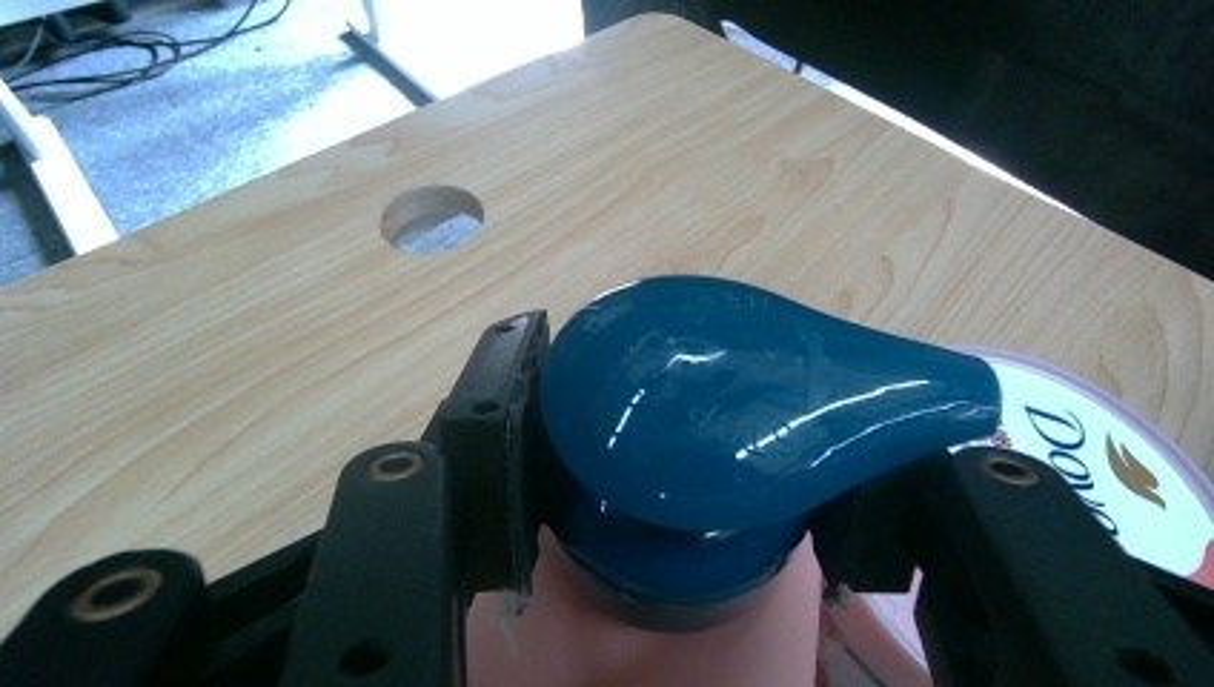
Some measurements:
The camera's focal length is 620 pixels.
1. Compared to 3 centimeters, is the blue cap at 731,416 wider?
Yes.
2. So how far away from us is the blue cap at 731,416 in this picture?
Approximately 75 millimeters.
